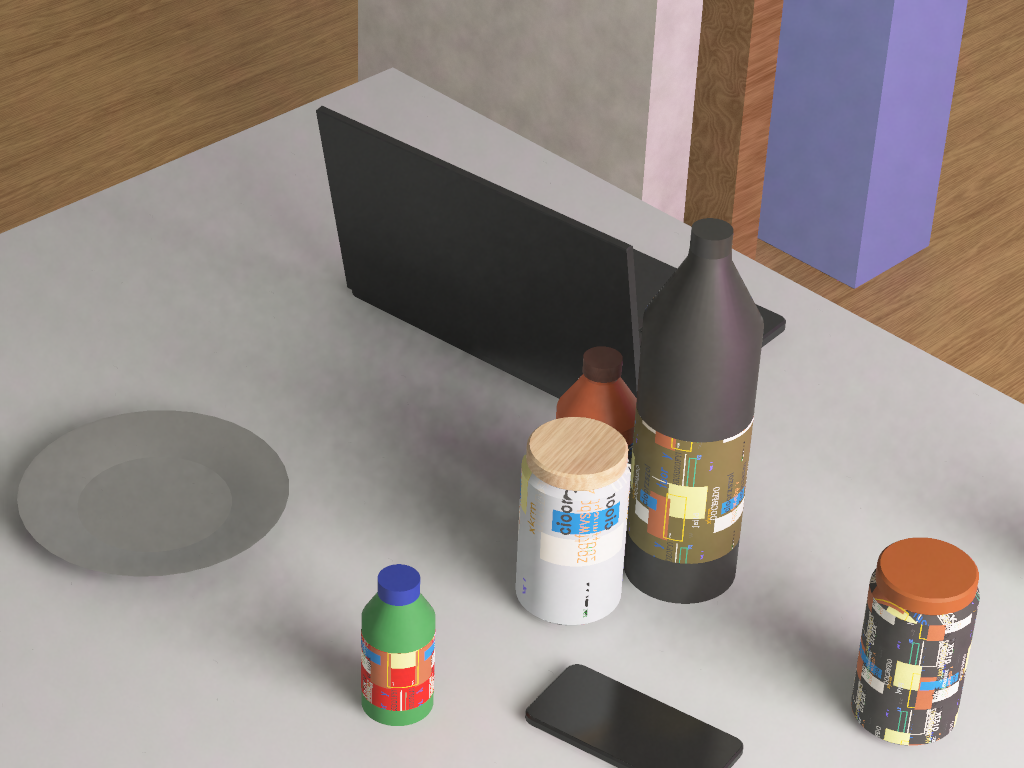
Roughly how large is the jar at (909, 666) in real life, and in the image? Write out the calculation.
True size ≈ 15.1 cm
Opposite edges: (895, 743), (934, 539)
Apparent size = sqrt((934 - 895)^2 + (743 - 539)^2) = 208 px
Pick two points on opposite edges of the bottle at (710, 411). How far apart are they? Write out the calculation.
True size ≈ 8.7 cm
Opposite edges: (636, 405), (753, 416)
Apparent size = sqrt((753 - 636)^2 + (416 - 405)^2) = 118 px
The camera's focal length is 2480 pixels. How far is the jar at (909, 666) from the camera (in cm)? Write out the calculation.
Distance from the camera = focal length * true size / apparent size = 2480 * 15.1 / 208 = 180.0 cm
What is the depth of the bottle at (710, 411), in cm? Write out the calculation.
Distance from the camera = focal length * true size / apparent size = 2480 * 8.7 / 118 = 182.8 cm
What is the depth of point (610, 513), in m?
1.82
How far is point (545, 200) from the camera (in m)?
2.38
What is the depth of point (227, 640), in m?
1.85
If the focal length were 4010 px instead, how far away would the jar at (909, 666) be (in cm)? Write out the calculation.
Distance from the camera = focal length * true size / apparent size = 4010 * 15.1 / 208 = 291.1 cm
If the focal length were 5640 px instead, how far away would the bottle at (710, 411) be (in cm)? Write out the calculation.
Distance from the camera = focal length * true size / apparent size = 5640 * 8.7 / 118 = 415.8 cm
